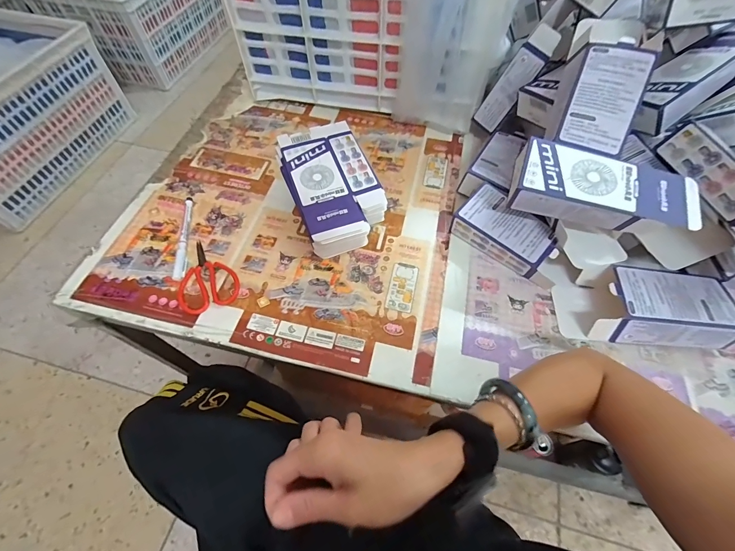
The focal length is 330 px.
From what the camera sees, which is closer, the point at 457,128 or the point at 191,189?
the point at 191,189

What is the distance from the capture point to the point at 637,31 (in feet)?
1.411

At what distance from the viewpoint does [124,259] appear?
1.531 ft

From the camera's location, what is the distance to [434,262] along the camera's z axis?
48.2 cm

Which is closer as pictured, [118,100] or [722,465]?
[722,465]

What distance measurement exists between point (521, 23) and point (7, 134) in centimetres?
174.1

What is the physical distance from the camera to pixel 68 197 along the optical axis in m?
1.512

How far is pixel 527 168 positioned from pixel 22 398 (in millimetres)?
1478

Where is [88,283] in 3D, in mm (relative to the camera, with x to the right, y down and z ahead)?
(-375, 11, 447)

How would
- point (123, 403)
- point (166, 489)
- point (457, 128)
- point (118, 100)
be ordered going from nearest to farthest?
point (166, 489)
point (457, 128)
point (123, 403)
point (118, 100)

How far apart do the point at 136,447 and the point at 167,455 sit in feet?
0.145

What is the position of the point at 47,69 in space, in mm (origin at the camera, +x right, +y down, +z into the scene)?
(-1261, -811, 1311)

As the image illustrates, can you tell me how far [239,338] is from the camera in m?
0.408

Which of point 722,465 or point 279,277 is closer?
point 722,465

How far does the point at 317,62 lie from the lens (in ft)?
1.924

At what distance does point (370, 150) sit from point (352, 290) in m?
0.285

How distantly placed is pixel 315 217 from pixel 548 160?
30.5cm

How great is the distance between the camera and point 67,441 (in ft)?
3.162

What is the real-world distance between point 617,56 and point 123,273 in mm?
687

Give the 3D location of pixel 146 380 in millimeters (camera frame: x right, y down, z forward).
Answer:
(-724, 345, 1093)

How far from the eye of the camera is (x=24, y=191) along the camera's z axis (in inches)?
52.68

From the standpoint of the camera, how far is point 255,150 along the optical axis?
0.591m

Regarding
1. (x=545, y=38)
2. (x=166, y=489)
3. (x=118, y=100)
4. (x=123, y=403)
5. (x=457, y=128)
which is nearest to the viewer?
(x=166, y=489)
